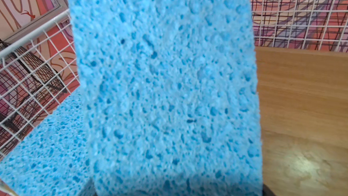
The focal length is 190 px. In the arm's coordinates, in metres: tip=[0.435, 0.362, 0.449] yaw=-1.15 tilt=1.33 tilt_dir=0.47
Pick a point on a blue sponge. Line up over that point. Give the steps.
Blue sponge: pixel (168, 91)
Spot straight below the gripper: (177, 194)
Offset right in the picture ≈ 0.008 m, after correcting for the viewing angle (in raw pixels, the point is left of the landing spot)
Offset up in the picture ≈ 0.012 m
Picture right, in the arm's axes = (cos(yaw), sin(yaw)) = (cos(-1.15), sin(-1.15)) = (0.408, -0.913)
Picture up, in the arm's axes = (-sin(yaw), cos(yaw)) = (0.913, 0.408)
Move = offset right × picture right + offset up × picture up = 0.008 × (0.408, -0.913) + 0.012 × (0.913, 0.408) = (0.014, -0.002) m
New position = tip + move = (0.435, 0.362) + (0.014, -0.002) = (0.449, 0.360) m
Length of the move = √(0.014² + (-0.002)²) = 0.014 m
Lined up to begin with (within 0.02 m)? 0.014 < 0.02, so yes
